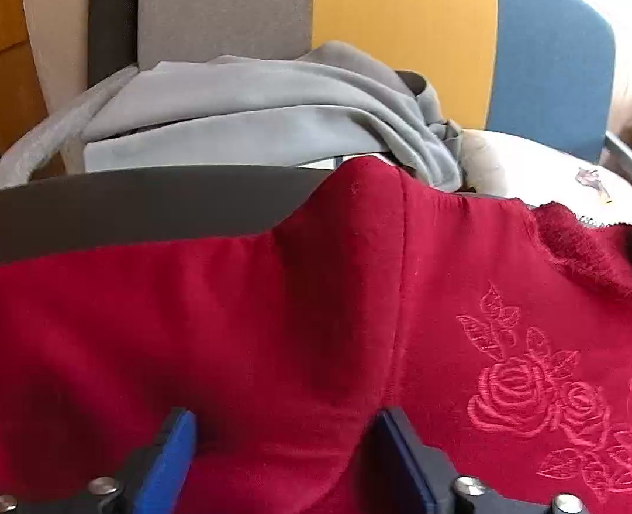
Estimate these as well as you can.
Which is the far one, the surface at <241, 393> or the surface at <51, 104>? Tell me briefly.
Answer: That's the surface at <51, 104>.
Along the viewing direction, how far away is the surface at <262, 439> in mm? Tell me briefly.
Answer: It's about 100 mm away.
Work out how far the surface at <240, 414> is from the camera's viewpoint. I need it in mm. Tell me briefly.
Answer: Approximately 106 mm.
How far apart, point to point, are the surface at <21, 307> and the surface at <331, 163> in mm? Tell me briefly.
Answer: 401 mm or so.
